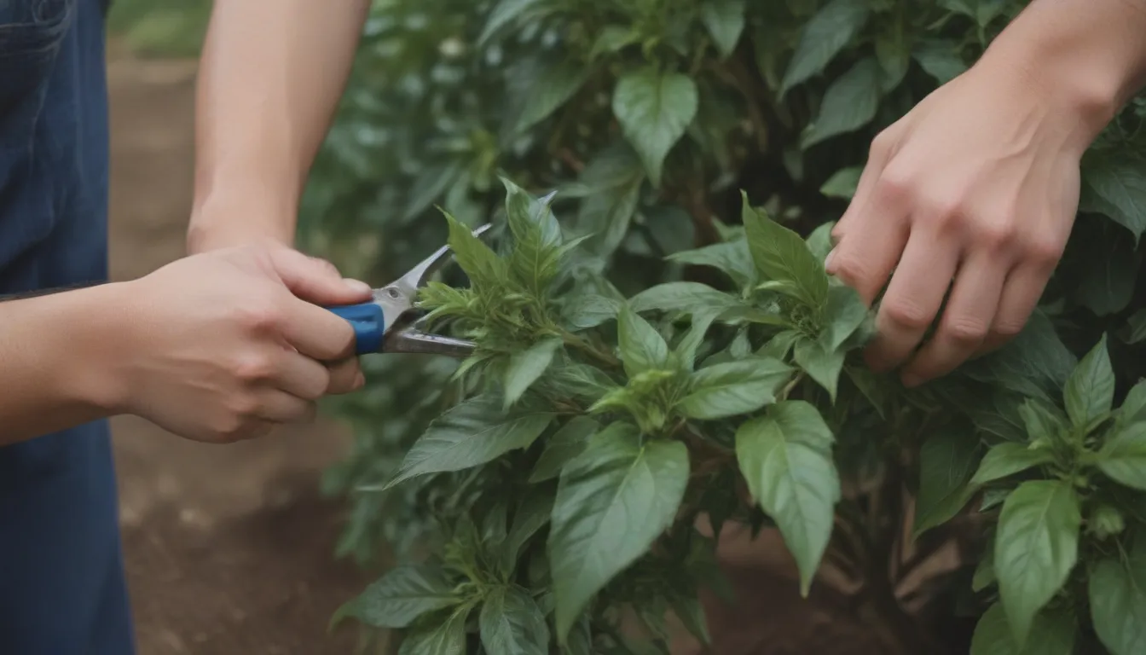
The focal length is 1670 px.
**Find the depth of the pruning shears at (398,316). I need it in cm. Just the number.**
85.3

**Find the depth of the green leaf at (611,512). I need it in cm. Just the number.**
70.5

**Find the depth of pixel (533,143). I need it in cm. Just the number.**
113.2

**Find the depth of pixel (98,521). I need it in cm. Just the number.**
111.3

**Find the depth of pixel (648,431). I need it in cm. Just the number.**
74.5

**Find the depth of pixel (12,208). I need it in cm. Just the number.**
96.0

